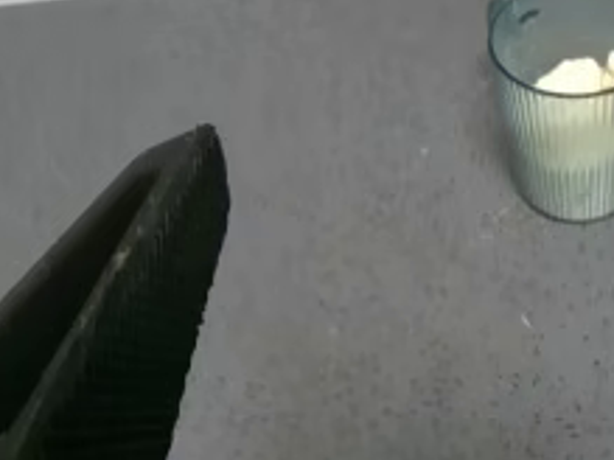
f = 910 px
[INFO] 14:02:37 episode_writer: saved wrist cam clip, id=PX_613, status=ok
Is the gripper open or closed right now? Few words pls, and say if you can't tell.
Can't tell, only one finger clearly visible

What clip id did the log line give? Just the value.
PX_613

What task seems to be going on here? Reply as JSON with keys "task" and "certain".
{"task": "unclear, possibly approaching the clear ribbed container", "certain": false}

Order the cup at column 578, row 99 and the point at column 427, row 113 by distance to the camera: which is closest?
the cup at column 578, row 99

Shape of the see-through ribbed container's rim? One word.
Round

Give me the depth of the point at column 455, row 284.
47.4cm

